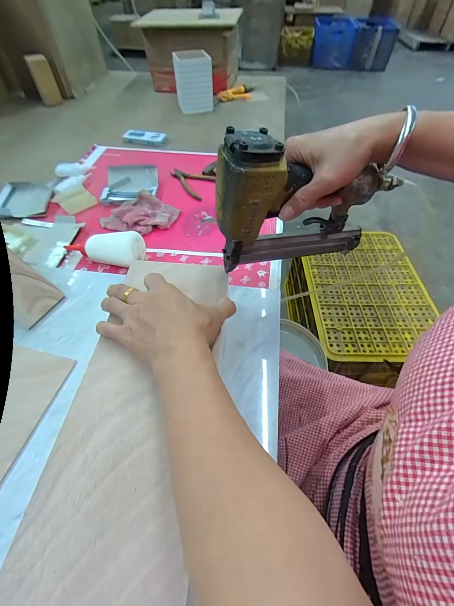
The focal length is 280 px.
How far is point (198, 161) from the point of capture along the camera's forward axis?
838 mm

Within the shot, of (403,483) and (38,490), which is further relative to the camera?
(38,490)

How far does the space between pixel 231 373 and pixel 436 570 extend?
285 millimetres

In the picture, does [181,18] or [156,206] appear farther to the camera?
[181,18]

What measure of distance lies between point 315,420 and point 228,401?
26.8cm

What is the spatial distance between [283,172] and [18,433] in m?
0.42

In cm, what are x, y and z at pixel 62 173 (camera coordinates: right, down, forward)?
(-42.9, -33.7, 73.8)

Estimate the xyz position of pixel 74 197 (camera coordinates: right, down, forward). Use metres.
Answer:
(-0.359, -0.249, 0.665)

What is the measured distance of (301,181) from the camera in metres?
0.31

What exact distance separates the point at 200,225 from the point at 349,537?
0.54 metres

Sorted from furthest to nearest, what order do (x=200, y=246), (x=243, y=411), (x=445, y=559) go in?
(x=200, y=246) > (x=243, y=411) > (x=445, y=559)

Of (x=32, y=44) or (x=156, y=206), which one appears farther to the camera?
(x=32, y=44)

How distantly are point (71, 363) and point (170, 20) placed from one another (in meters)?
1.18

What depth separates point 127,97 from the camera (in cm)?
111.8

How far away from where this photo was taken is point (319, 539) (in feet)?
0.48

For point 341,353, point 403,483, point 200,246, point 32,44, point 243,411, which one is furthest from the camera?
point 32,44

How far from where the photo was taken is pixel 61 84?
1032mm

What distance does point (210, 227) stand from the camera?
600 millimetres

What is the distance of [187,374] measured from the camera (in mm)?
221

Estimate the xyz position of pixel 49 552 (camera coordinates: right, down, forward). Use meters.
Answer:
(-0.136, 0.190, 0.216)

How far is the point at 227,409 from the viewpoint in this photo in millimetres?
204

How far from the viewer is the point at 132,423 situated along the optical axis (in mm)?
273

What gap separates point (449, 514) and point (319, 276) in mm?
948
